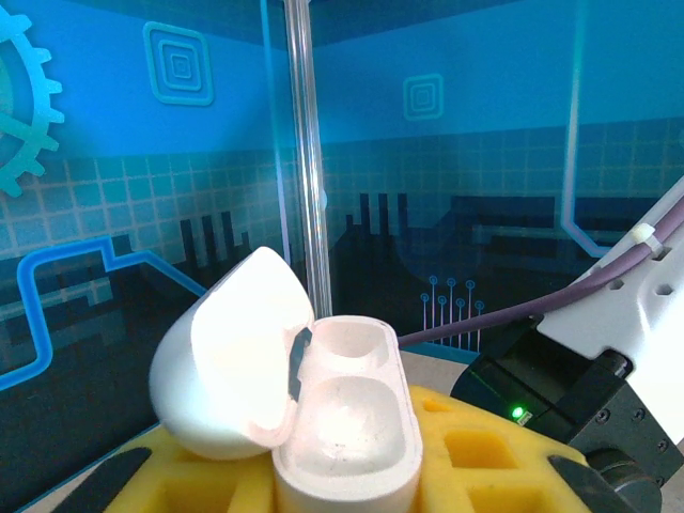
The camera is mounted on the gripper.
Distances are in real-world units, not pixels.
range pixel (278, 213) to pixel (317, 143)	17.3cm
pixel (16, 78) depth (from camera)	47.9cm
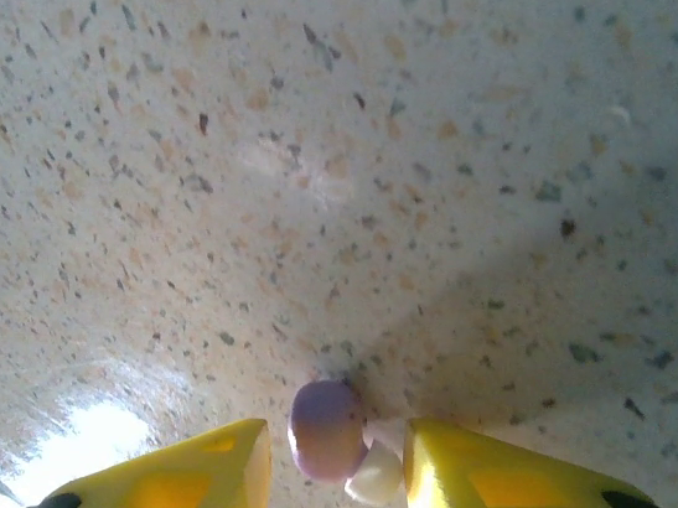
range pixel (667, 247) to pixel (433, 35)	4.0cm
pixel (667, 247) depth (from camera)	6.2cm
